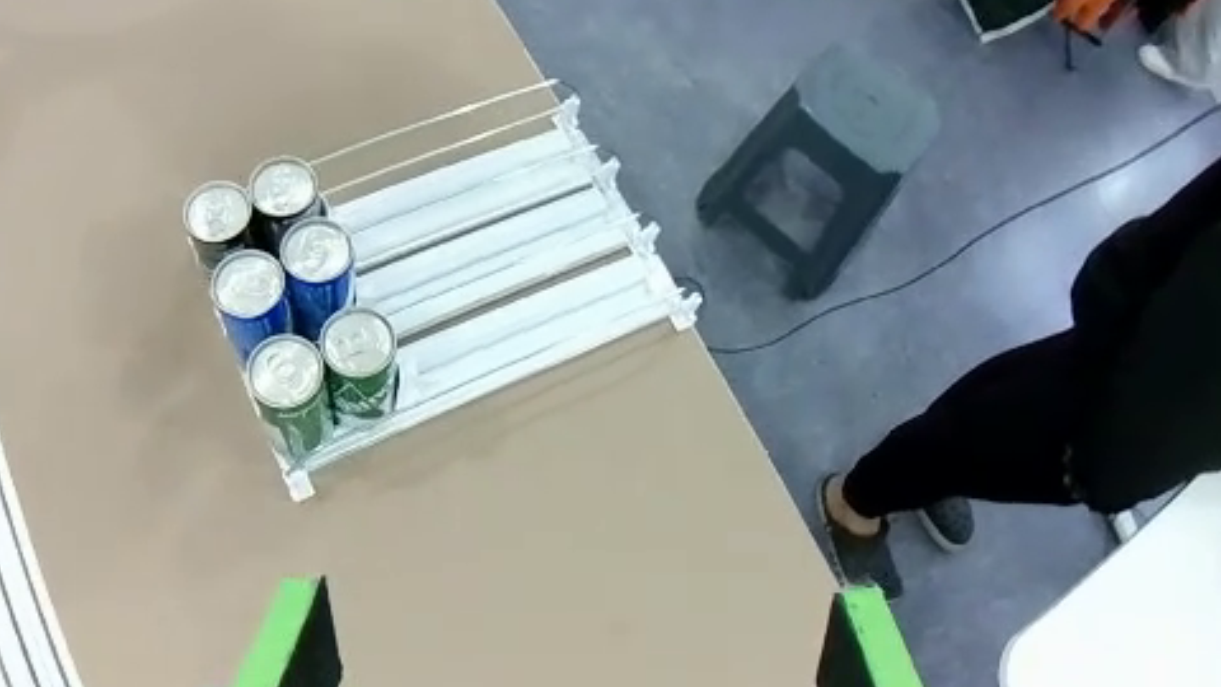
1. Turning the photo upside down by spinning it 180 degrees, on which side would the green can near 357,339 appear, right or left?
Right.
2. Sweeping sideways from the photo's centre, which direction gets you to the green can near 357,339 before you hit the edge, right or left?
Left.
